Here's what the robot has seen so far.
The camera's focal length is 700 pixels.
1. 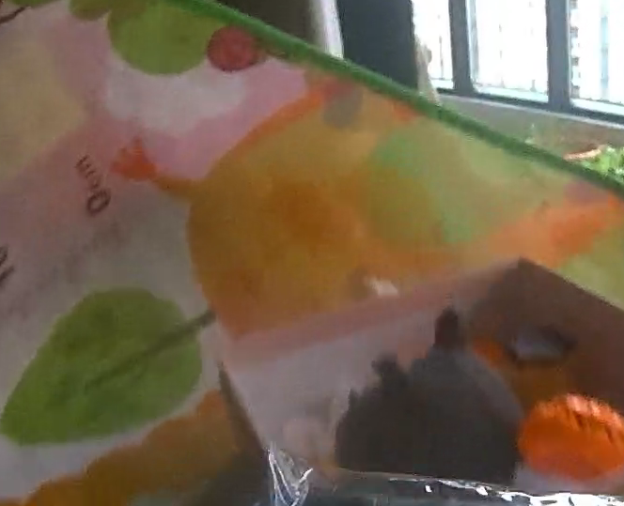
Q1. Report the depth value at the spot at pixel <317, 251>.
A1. 52.4 cm.

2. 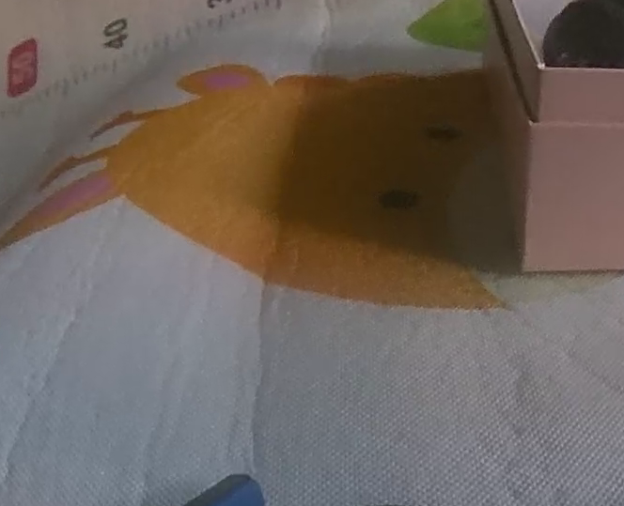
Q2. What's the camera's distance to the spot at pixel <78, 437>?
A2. 17.4 cm.

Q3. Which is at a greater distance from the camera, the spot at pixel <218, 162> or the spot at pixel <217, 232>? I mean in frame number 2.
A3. The spot at pixel <218, 162>.

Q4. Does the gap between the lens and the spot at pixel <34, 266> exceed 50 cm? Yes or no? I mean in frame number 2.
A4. No.

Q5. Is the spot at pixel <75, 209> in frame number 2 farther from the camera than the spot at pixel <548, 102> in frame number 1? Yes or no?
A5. No.

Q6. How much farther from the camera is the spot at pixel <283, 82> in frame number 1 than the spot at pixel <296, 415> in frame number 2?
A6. 36.4 cm.

